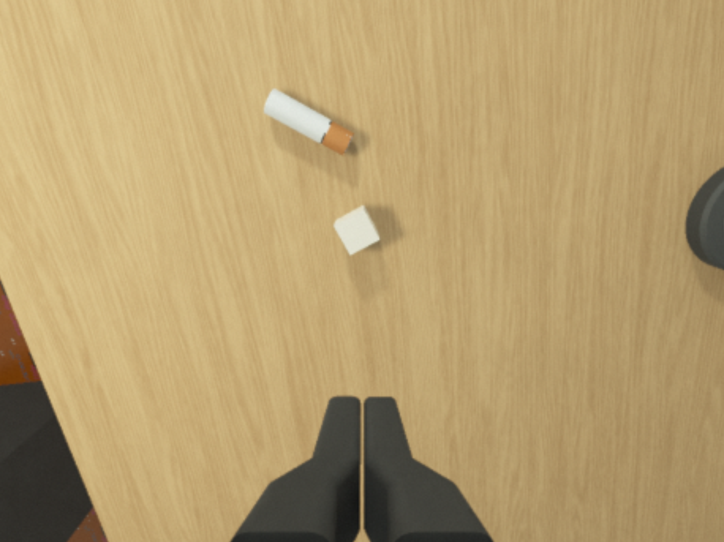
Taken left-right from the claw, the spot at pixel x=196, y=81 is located 5 in left.
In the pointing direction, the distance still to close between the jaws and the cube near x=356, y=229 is 10 in.
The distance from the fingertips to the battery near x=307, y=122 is 11 in.
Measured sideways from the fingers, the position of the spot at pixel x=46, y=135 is 10 in left.
